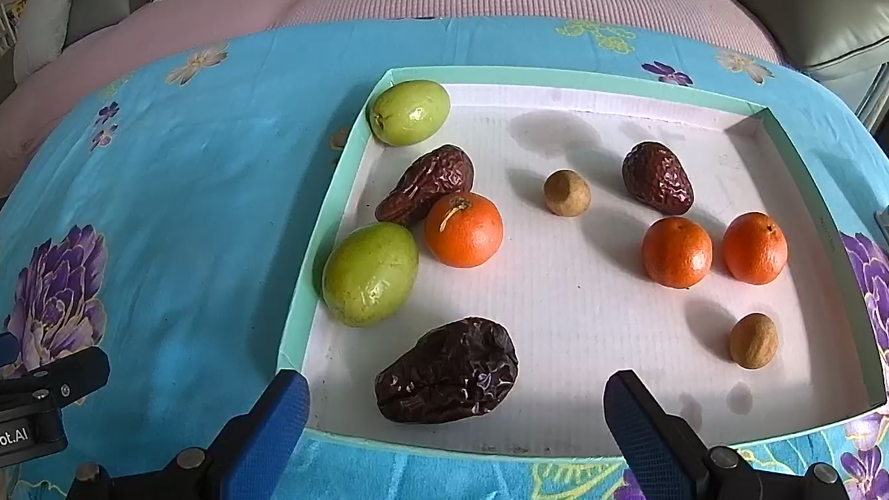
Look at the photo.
Operator: If the dark wrinkled date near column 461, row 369 is struck on the side facing away from the small olive-brown round fruit near column 753, row 336, which way does it get knocked from the camera's view, left or right?
1: left 2: right
Robot: 2
Operator: If the image were flipped only top to bottom, which side of the small olive-brown round fruit near column 753, row 336 would the dark wrinkled date be on, right or left?
1: left 2: right
Robot: 1
